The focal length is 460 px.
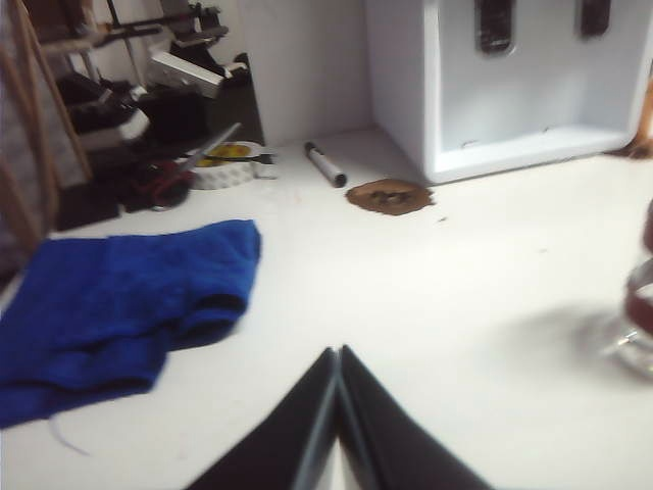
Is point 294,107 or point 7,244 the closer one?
point 294,107

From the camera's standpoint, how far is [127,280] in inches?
15.82

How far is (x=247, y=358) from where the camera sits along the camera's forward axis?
336 mm

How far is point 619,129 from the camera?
1.763 ft

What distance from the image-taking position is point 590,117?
556mm

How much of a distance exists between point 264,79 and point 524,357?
55.8 centimetres

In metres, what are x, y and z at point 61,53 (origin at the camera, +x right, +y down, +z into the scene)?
(-1.806, -1.274, 3.061)

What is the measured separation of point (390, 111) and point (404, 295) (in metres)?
0.340

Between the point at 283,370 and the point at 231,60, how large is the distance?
5.554 metres

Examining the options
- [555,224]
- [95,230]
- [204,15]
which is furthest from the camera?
[204,15]

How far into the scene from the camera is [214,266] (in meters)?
0.395

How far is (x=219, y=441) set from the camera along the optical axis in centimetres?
28.1

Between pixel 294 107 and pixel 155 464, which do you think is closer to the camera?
pixel 155 464

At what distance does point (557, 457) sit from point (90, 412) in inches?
11.42

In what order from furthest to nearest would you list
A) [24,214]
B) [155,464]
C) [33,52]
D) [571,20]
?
[33,52] > [24,214] > [571,20] > [155,464]

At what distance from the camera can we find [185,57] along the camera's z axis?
519.7cm

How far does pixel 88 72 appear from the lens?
3671 mm

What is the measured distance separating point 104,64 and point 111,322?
15.389 ft

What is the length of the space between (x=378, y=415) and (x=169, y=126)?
4.143 metres

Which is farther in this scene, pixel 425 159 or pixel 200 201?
pixel 200 201

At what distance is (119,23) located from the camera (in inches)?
170.02

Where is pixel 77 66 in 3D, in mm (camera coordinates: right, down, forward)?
(-2014, -1401, 3620)

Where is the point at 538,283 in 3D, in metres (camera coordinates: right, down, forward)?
(0.160, 0.029, 0.368)
